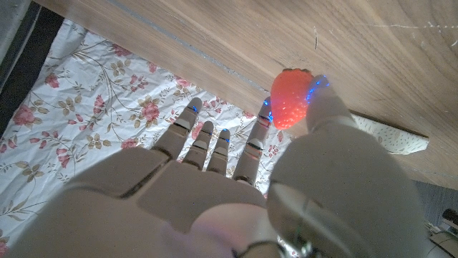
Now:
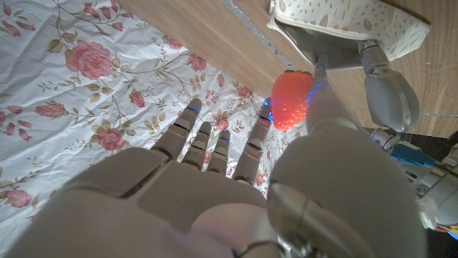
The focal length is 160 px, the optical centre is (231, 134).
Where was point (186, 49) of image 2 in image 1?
[256, 117]
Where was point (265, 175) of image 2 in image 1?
hidden
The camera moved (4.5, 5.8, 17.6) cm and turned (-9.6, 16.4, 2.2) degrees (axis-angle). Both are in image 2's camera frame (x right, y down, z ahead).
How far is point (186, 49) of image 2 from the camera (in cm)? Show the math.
Same point in image 1: (256, 117)
Lens distortion: small, but non-square pixels can throw off triangulation
Estimated depth: about 49.4 cm
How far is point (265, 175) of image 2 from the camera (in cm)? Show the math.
Same point in image 1: hidden, so can't triangulate
Estimated depth: about 76.3 cm
